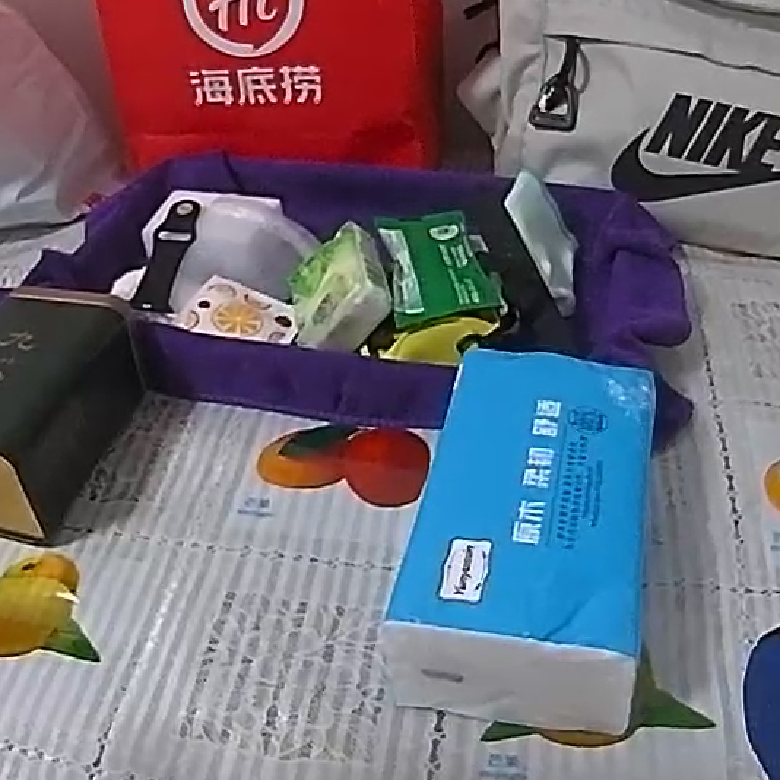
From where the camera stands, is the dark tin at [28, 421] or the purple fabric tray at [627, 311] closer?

dark tin

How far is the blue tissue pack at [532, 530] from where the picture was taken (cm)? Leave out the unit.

31.7

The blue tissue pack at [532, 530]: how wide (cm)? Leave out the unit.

8.7

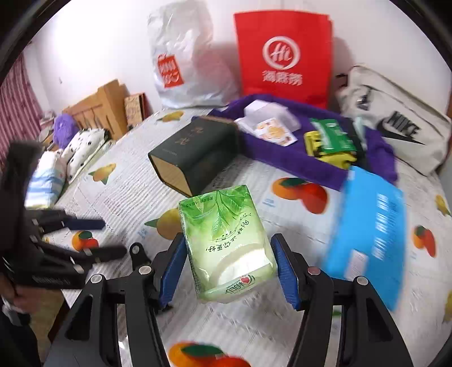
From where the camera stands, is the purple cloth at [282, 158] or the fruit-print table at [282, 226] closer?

fruit-print table

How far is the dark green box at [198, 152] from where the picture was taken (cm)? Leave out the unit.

21.0

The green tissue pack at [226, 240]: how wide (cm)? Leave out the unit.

5.1

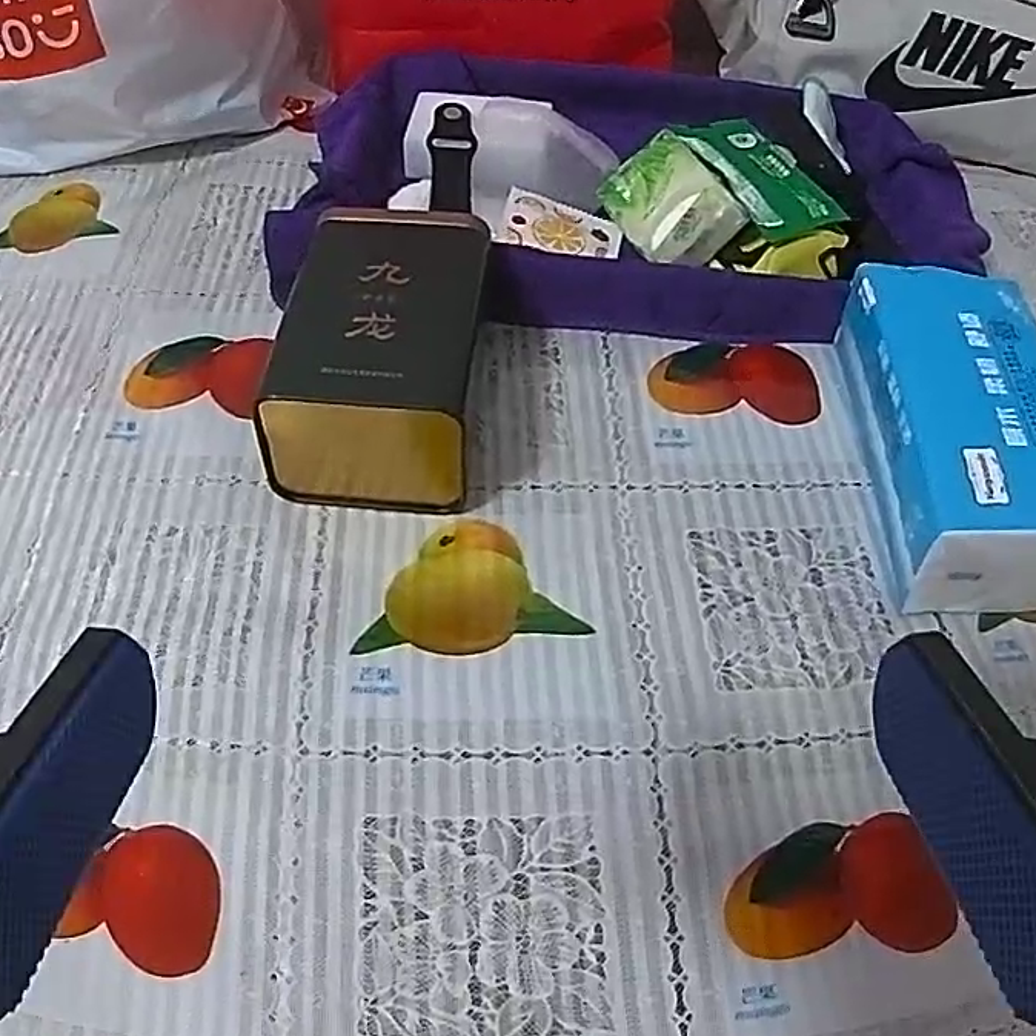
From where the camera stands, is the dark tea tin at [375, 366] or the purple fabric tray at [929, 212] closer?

dark tea tin

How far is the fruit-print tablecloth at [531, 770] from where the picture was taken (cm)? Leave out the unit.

30.2

